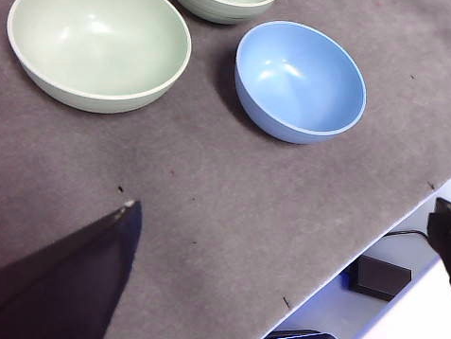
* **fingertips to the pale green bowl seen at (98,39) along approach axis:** 290 millimeters
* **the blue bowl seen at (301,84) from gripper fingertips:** 354 millimeters
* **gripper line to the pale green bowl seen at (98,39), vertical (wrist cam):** Up by 8 millimeters
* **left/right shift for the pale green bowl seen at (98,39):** Left by 176 millimeters
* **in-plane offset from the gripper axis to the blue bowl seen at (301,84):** Right by 15 millimeters; down by 51 millimeters
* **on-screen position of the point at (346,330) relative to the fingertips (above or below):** Below
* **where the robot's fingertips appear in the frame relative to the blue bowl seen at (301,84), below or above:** Below
